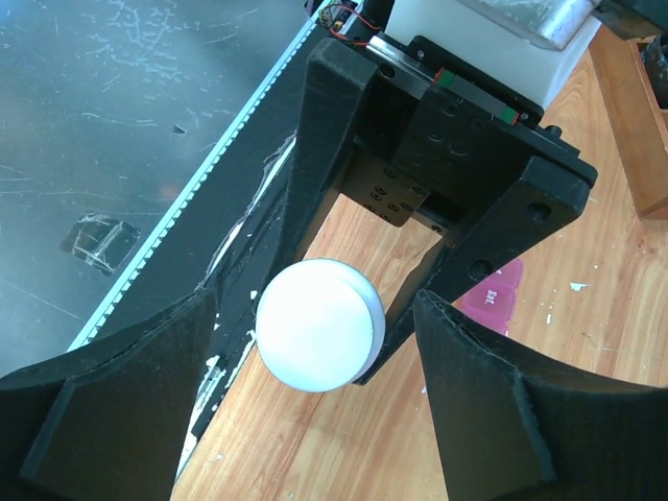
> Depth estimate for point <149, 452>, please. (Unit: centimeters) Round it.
~10cm
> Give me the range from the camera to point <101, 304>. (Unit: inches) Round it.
~13in
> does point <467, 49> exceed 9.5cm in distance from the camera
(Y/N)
Y
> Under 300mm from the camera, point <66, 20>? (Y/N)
N
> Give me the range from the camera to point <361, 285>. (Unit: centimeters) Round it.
~14cm
